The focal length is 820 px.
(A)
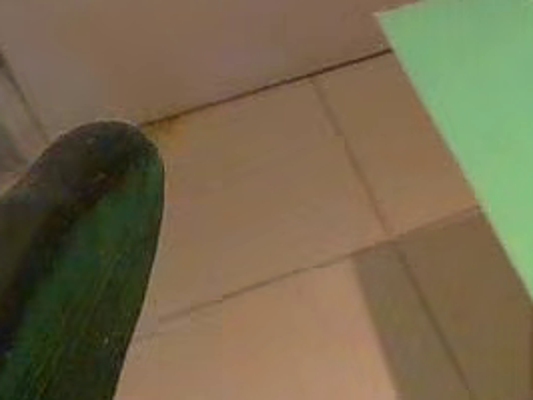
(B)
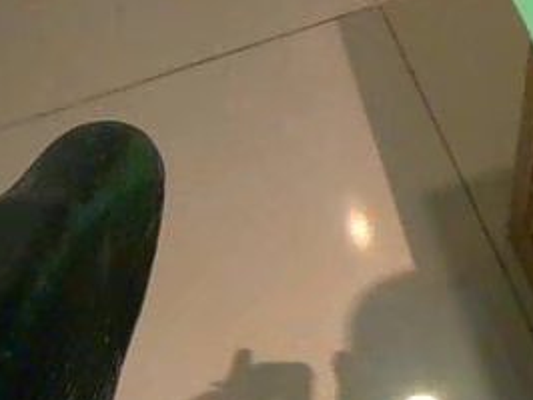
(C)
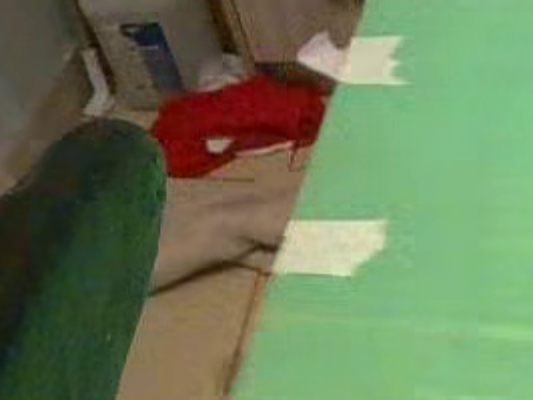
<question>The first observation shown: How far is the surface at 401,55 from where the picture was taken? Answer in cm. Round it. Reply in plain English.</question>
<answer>49 centimeters or so.</answer>
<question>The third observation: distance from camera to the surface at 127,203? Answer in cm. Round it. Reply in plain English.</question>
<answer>9 centimeters, roughly.</answer>
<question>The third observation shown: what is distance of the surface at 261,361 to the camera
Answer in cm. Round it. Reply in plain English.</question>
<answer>34 centimeters.</answer>
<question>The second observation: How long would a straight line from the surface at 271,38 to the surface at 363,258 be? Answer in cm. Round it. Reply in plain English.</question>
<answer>I'd say 30 centimeters.</answer>
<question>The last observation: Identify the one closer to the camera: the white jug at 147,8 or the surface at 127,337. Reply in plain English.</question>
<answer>That's the surface at 127,337.</answer>
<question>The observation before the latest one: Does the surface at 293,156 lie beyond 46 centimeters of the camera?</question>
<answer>yes</answer>
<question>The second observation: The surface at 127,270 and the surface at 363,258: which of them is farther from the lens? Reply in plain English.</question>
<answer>the surface at 363,258</answer>
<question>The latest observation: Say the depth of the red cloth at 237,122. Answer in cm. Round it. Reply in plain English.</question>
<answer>I'd say 115 centimeters.</answer>
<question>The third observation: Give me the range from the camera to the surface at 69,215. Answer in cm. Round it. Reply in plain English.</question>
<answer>The depth is 8 centimeters.</answer>
